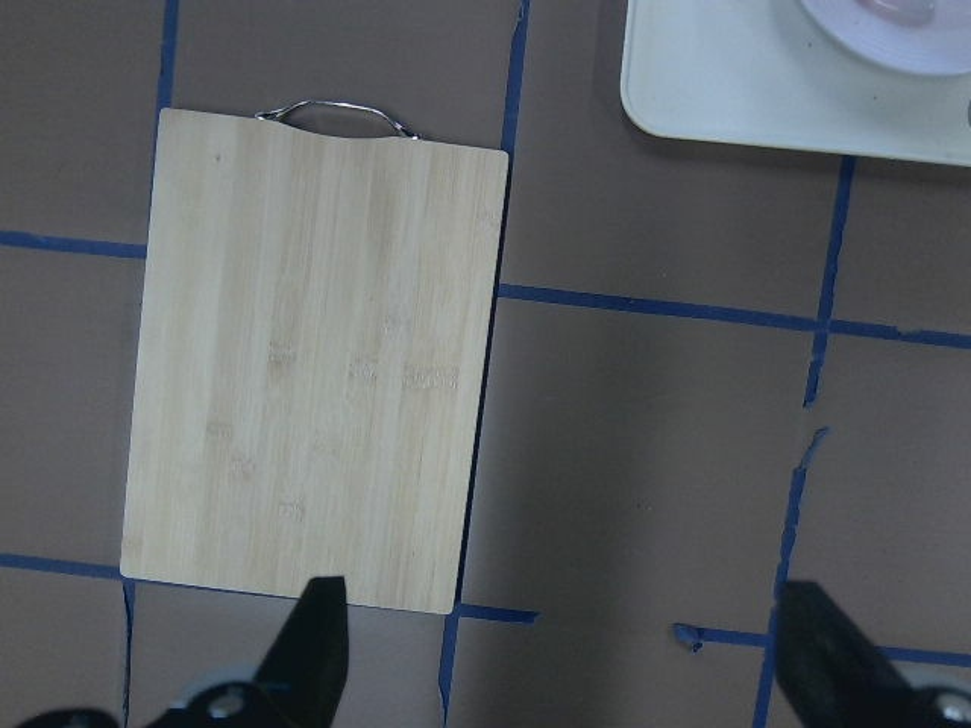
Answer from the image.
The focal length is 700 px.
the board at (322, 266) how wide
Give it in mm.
245 millimetres
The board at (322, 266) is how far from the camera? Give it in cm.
50 centimetres
